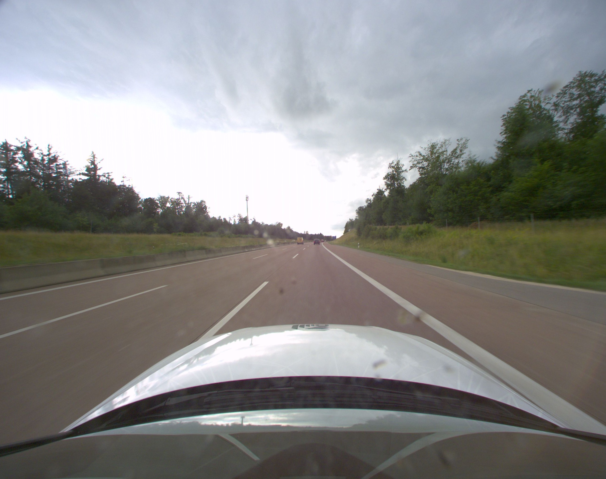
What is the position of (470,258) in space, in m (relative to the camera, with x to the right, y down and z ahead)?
(10.16, 1.25, 14.10)

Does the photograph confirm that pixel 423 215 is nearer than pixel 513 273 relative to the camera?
No

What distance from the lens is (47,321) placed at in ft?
14.6

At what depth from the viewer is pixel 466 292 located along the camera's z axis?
20.6 feet

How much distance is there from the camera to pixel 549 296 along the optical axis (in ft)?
18.7

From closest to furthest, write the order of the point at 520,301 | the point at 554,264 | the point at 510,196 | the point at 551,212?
the point at 520,301
the point at 554,264
the point at 551,212
the point at 510,196

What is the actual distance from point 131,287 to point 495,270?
15987 millimetres

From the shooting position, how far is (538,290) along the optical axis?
20.8ft

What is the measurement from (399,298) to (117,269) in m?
13.3

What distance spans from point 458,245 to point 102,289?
822 inches

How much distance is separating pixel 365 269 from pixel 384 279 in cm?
294

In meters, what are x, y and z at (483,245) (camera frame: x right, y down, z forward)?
(11.77, 0.46, 15.14)

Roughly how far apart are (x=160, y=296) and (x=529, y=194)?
2913 cm

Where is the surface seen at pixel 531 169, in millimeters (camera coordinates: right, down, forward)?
(23711, -7215, 24021)

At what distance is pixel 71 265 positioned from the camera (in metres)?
9.44

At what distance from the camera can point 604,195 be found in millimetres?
17093

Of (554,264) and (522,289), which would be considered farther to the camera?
(554,264)

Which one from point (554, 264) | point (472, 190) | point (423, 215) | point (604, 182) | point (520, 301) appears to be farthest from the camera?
point (423, 215)

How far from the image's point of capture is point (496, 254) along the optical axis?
13381 mm

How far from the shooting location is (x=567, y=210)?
18.8 meters

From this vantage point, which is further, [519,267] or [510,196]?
[510,196]

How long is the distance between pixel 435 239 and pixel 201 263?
2089 centimetres

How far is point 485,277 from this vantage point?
8.51m
